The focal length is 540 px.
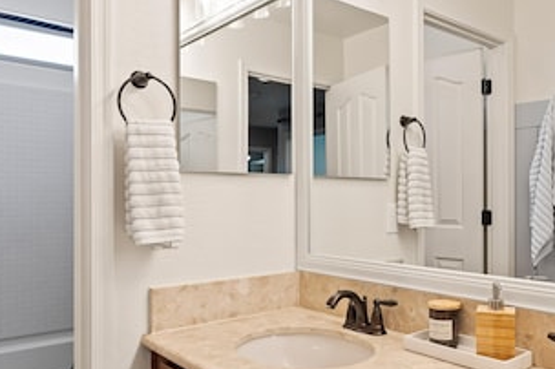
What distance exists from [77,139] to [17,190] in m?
1.77

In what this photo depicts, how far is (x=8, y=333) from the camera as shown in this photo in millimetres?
3100

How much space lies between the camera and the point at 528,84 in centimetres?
127

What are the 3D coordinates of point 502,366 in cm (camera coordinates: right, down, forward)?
(51, 41, 114)

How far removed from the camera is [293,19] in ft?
6.60

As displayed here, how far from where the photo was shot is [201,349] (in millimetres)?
1466

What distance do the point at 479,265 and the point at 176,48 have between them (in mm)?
1119

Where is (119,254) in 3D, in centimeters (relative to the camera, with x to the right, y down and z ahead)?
(-44, 20, 164)

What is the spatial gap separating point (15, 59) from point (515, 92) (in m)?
2.80

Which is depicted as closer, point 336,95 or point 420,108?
point 420,108

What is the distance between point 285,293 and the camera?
6.40 ft

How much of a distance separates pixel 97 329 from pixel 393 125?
1063mm

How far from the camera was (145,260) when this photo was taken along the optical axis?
1676mm

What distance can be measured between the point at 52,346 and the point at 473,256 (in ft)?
8.52

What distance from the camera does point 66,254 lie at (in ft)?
10.7

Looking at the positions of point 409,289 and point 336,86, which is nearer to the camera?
point 409,289

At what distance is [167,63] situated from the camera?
1.73 meters

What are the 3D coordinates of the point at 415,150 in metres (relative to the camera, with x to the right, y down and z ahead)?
(0.43, -0.10, 1.64)

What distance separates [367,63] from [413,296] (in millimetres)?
792

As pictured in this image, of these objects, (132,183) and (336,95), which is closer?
(132,183)

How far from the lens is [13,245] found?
10.3ft
